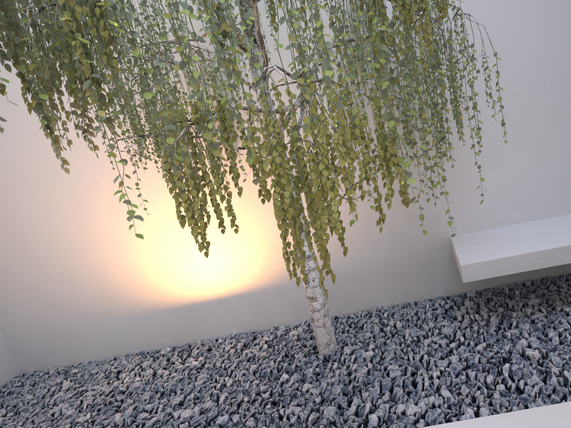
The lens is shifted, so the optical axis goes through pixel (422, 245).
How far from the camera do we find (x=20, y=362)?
3.36 metres

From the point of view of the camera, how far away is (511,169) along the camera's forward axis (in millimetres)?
3078

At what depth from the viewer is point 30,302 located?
3.25 meters

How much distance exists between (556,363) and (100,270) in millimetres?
3023

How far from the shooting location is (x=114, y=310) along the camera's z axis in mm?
3273

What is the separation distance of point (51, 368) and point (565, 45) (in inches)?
161

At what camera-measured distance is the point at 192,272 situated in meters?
3.21

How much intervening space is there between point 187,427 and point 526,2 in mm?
2969

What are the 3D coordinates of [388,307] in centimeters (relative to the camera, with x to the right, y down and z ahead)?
(-19, 43, 324)

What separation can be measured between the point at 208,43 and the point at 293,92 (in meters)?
0.58

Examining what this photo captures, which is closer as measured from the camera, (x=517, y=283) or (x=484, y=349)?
(x=484, y=349)

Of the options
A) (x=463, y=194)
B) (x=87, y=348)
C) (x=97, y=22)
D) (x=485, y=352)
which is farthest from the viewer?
(x=87, y=348)

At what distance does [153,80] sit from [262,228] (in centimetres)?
144

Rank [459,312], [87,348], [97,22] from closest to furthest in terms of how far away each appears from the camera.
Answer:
1. [97,22]
2. [459,312]
3. [87,348]

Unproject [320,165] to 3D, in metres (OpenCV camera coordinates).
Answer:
(-0.30, -0.24, 1.41)

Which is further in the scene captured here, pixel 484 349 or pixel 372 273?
pixel 372 273

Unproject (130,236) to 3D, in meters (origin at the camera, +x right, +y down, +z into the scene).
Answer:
(-1.93, -0.06, 3.15)

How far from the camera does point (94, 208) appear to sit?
10.2 ft

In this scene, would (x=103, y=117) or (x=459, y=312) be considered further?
(x=459, y=312)

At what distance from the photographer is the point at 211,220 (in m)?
3.13

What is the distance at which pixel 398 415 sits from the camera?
202cm

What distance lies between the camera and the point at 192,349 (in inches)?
127

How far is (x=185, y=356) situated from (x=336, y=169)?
2.07 meters
